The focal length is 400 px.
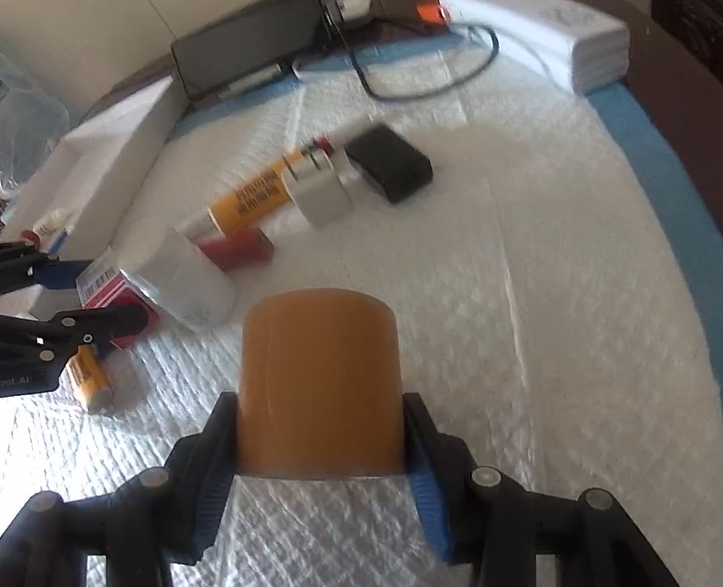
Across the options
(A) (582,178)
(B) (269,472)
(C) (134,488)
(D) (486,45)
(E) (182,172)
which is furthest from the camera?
(E) (182,172)

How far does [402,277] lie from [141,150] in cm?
28.7

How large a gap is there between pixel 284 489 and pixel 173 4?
2.601ft

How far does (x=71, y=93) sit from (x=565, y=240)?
1.012 meters

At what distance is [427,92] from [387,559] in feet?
0.881

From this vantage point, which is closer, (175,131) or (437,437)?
(437,437)

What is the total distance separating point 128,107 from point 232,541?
477 millimetres

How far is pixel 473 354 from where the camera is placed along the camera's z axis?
0.499ft

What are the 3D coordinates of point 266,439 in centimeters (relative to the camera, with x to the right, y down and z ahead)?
(-2.2, 3.4, 8.6)

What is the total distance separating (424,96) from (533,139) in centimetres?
8.6

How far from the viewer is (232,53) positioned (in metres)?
0.316

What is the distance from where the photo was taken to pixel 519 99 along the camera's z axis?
0.714ft

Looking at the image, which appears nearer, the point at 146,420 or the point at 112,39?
the point at 146,420

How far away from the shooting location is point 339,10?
294 millimetres

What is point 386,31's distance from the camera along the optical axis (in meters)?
0.319

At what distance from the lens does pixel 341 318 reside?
0.098 meters

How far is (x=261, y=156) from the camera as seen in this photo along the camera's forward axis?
26.7 centimetres

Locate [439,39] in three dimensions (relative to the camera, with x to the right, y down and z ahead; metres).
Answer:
(0.071, -0.214, 0.283)

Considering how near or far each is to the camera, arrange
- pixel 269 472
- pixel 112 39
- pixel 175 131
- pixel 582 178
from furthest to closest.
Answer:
pixel 112 39, pixel 175 131, pixel 582 178, pixel 269 472

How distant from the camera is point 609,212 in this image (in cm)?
16.2

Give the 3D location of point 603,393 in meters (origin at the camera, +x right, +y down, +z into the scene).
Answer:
(0.092, 0.037, 0.127)

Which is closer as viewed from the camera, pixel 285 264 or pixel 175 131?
pixel 285 264

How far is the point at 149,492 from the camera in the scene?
0.064 metres
